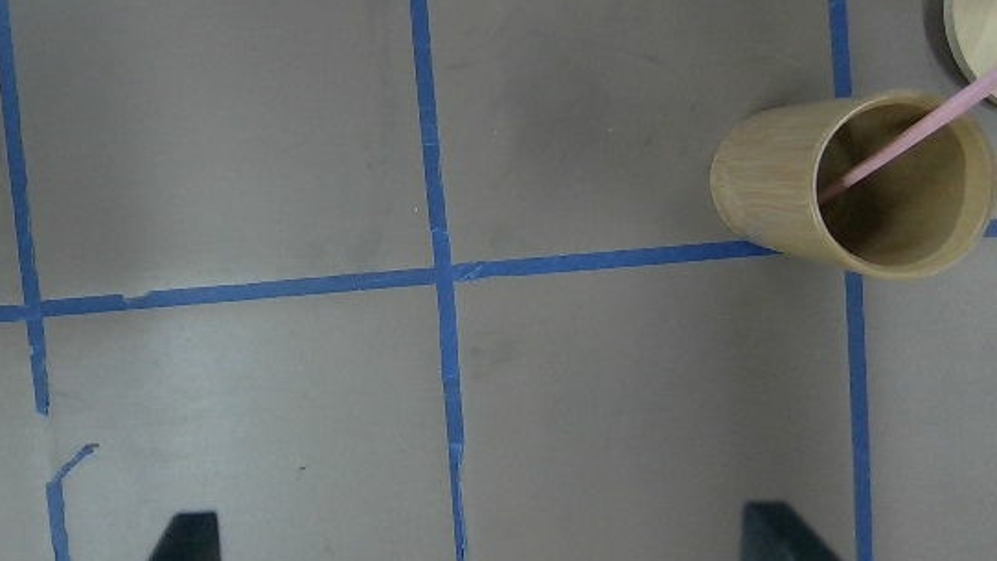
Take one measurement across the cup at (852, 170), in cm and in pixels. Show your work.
Real size ≈ 7.4 cm
Opposite edges: (852, 100), (852, 269)
Size in the image = 269 - 100 = 169 px
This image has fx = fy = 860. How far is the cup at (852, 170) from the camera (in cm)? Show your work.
Depth = focal length · real size / size in the image = 860 · 7.4 / 169 = 37.7 cm
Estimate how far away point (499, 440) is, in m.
0.505
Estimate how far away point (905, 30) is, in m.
0.482
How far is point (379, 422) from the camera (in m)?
0.506
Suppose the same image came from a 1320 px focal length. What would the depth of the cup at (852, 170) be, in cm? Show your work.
Depth = focal length · real size / size in the image = 1320 · 7.4 / 169 = 57.8 cm
